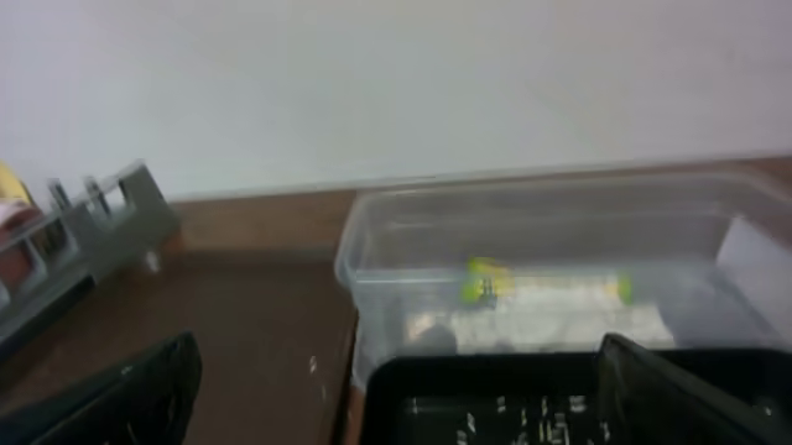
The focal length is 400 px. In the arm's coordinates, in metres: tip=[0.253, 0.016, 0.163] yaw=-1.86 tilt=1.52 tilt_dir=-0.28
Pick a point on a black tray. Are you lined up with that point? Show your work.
Black tray: pixel (496, 396)
Going straight down, the gripper lands: below the picture
Error right in the picture ~ 0.047 m
Error up in the picture ~ 0.120 m
Picture right, in the arm's axes = (cos(yaw), sin(yaw)) = (cos(-1.86), sin(-1.86)) = (-0.285, -0.958)
Picture up, in the arm's axes = (-sin(yaw), cos(yaw)) = (0.958, -0.285)
Move = error right * picture right + error up * picture up = 0.047 * (-0.285, -0.958) + 0.120 * (0.958, -0.285) = (0.102, -0.079) m
Goal = tip + move = (0.253, 0.016) + (0.102, -0.079) = (0.355, -0.063) m
Distance to move = sqrt(0.102**2 + (-0.079)**2) = 0.129 m
Lined up (within 0.02 m)? 0.129 >= 0.02, so no
